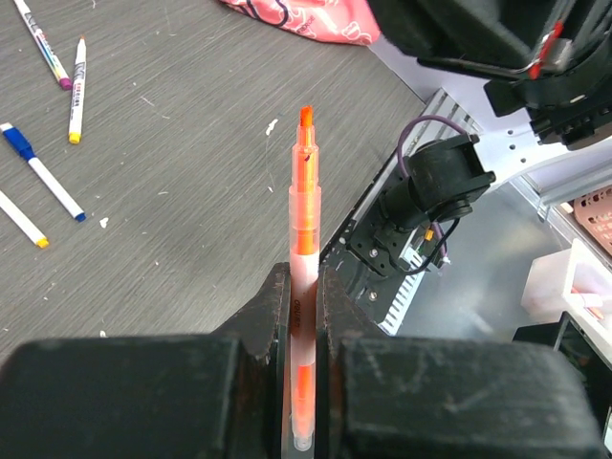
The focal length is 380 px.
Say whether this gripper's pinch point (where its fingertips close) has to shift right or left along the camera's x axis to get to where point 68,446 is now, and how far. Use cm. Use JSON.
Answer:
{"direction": "left", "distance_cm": 1.7}

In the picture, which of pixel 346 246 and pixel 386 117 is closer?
pixel 346 246

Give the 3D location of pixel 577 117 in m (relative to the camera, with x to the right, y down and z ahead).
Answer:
(0.174, -0.073, 0.238)

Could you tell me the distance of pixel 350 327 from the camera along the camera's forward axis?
3.36 inches

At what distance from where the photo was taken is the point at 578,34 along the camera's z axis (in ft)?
0.44

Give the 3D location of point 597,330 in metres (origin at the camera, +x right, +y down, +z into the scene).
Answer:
(0.404, 0.138, 0.513)

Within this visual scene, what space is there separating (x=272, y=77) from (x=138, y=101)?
186 mm

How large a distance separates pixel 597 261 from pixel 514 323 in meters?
0.17

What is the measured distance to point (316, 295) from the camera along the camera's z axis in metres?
0.12

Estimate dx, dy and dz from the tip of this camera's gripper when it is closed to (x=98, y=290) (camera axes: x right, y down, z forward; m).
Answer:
(-0.187, 0.037, 0.188)

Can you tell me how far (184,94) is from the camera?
44.6cm

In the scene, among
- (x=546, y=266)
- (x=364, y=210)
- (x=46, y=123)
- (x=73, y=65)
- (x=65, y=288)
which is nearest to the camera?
(x=65, y=288)

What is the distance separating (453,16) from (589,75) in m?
0.14

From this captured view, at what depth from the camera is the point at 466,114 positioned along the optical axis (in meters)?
0.70

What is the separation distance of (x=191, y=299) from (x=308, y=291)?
277 mm

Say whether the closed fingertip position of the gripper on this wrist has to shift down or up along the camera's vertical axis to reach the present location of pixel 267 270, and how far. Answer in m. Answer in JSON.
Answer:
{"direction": "down", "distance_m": 0.027}

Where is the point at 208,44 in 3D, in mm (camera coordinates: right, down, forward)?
(-128, -245, 488)

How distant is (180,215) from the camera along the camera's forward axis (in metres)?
0.39

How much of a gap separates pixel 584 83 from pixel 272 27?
1.497 ft

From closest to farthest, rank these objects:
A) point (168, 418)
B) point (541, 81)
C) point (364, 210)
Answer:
point (168, 418), point (541, 81), point (364, 210)

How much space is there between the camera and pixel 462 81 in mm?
671

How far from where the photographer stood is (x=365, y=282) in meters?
0.47

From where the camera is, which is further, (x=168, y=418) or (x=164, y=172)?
(x=164, y=172)

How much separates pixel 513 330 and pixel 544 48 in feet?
1.73

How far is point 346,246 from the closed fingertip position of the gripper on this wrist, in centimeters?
32.8

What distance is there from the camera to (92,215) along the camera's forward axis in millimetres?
356

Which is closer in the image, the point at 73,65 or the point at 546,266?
the point at 73,65
